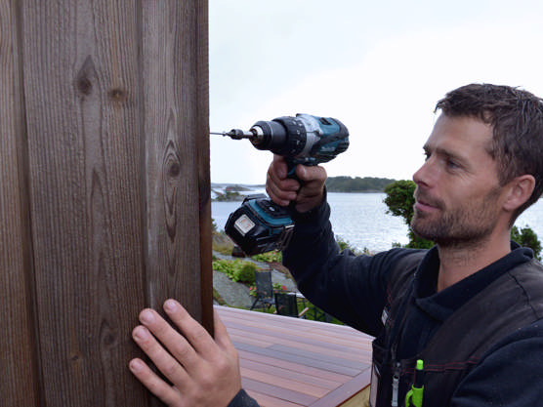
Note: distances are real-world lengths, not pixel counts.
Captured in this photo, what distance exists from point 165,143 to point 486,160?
1.17 m

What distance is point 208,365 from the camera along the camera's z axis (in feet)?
2.67

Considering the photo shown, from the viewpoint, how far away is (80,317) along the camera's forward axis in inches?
26.5

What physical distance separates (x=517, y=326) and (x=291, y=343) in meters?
2.40

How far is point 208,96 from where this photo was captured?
84cm

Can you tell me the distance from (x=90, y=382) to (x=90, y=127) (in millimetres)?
434

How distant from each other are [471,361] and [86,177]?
1077mm

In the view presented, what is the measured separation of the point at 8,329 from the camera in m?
0.60

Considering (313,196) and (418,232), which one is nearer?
(418,232)

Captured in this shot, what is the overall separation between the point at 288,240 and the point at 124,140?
122 cm

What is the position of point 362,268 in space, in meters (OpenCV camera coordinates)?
(0.42, 0.30, 1.85)

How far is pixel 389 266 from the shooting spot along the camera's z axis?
1.80m

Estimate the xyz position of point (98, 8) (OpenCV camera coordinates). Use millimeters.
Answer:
(-290, -327, 675)

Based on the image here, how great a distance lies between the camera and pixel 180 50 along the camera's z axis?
799 mm

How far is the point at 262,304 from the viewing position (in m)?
7.90

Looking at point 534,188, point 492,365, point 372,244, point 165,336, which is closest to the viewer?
point 165,336

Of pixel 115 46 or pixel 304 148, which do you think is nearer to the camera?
pixel 115 46

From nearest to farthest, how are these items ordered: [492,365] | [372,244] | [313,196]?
1. [492,365]
2. [313,196]
3. [372,244]

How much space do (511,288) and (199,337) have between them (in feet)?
3.09

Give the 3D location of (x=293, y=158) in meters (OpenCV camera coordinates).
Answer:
(0.09, -0.19, 1.73)

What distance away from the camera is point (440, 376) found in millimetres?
1177

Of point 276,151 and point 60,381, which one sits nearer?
point 60,381

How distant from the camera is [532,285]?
3.91ft
